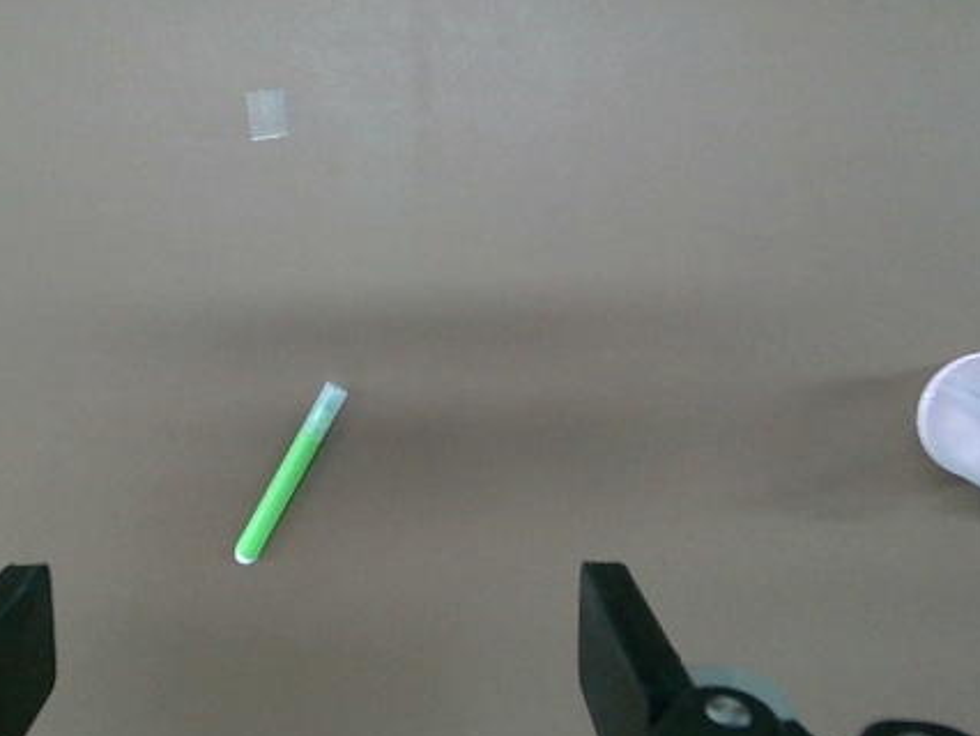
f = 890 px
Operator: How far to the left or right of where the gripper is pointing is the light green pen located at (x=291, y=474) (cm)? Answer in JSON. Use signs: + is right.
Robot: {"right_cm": -4.5}
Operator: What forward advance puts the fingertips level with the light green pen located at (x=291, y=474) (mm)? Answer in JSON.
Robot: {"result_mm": 403}
